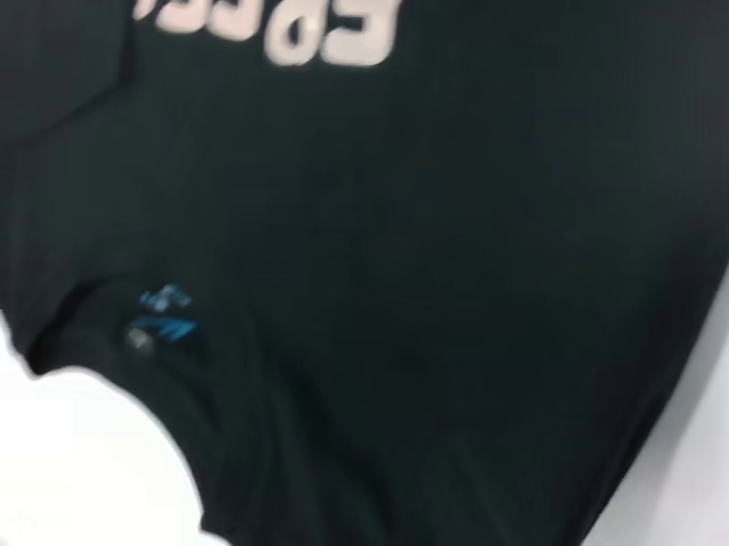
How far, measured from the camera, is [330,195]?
26.3cm

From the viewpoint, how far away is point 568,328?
0.730 feet
